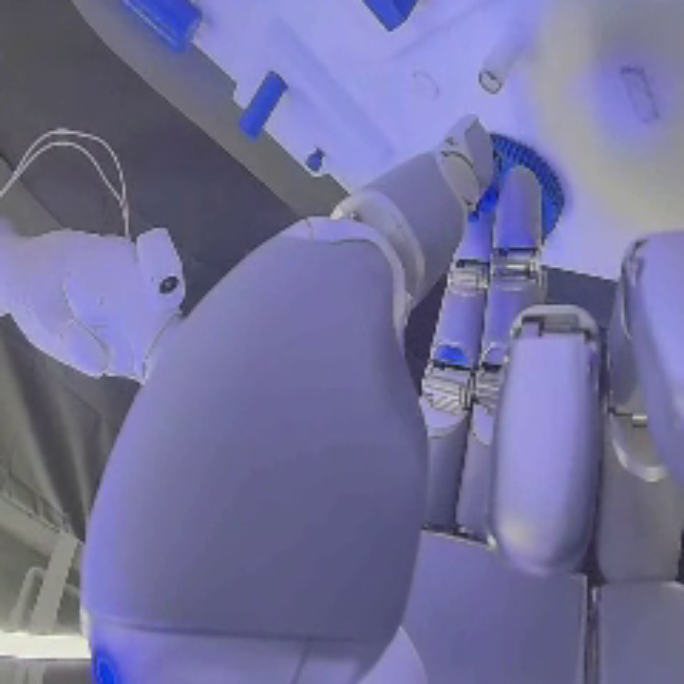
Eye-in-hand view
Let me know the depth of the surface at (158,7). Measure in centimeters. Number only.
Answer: 23.6
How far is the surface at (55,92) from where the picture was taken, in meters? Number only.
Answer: 0.853
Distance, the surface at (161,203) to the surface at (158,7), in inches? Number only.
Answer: 36.1
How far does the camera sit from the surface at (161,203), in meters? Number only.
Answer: 1.054
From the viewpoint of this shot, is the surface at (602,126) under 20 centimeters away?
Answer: yep
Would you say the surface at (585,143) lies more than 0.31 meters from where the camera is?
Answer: nope
